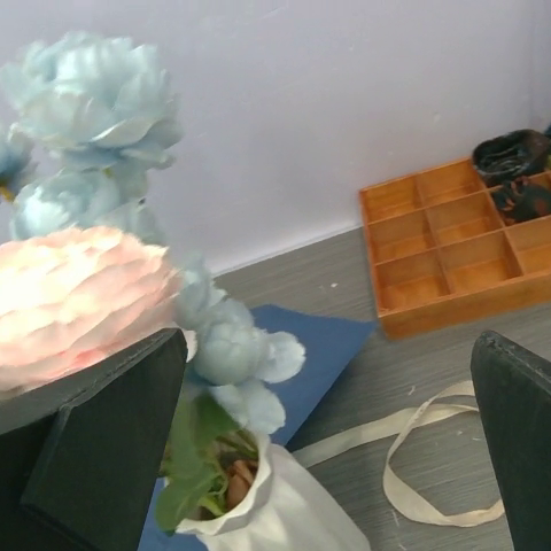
<question>What is the lateral distance, with direction, from the gripper tips to the bouquet? Reply in plain English.</question>
<answer>It comes to 8.3 centimetres to the left.</answer>
<question>What is the lateral distance, with direction, from the gripper tips to the vase near (287,517)? Reply in plain English.</question>
<answer>It comes to 2.4 centimetres to the left.</answer>
<question>How far is the blue paper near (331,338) beyond where the jaws currently end, along the gripper axis? Reply in plain English.</question>
<answer>Something like 23.5 centimetres.</answer>
<question>How much reach is still needed along the approach axis to get level with the bouquet? Reply in plain English.</question>
<answer>Estimated 1.5 centimetres.</answer>
<question>Depth reading at the vase near (287,517)? Reply in plain English.</question>
<answer>It's 29.4 centimetres away.</answer>
